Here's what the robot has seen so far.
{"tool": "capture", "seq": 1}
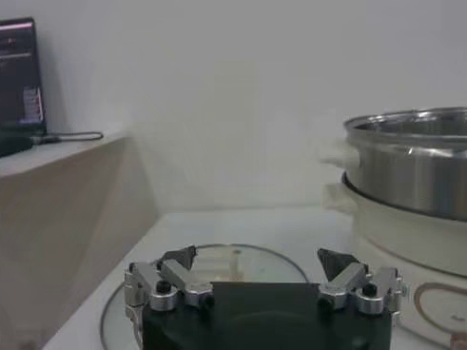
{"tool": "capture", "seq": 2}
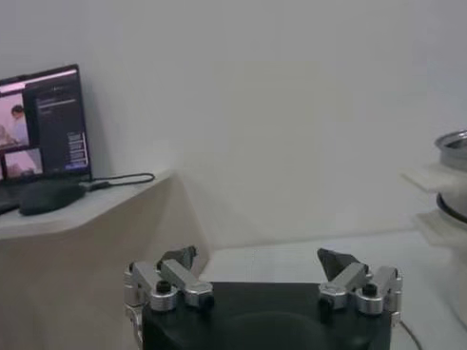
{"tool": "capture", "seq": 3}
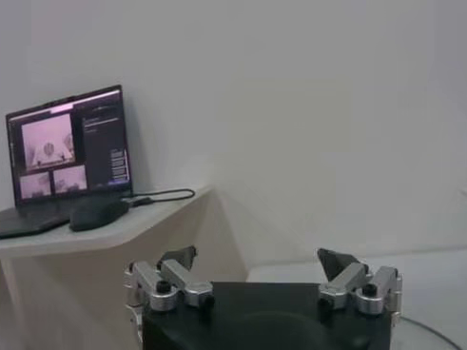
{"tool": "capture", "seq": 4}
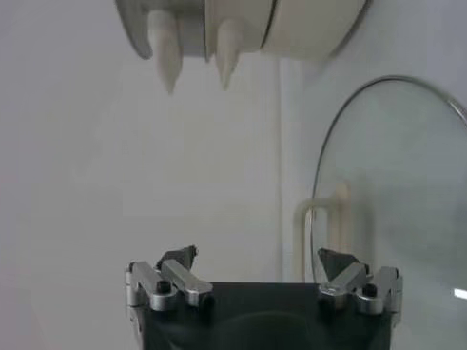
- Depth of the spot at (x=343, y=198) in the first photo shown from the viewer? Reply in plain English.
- That's 0.366 m.
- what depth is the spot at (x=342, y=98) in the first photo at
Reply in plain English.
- 0.651 m.
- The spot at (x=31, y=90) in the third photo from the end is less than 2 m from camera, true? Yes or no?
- Yes
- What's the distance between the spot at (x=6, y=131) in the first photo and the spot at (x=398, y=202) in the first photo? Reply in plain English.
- ~0.816 m
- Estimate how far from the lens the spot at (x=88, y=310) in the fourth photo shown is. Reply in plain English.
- Looks like 0.556 m.
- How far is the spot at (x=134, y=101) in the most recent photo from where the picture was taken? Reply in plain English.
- Around 0.594 m.
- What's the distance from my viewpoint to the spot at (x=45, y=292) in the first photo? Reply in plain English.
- Approximately 0.897 m.
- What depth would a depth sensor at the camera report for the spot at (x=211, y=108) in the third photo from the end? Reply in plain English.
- It's about 0.677 m away.
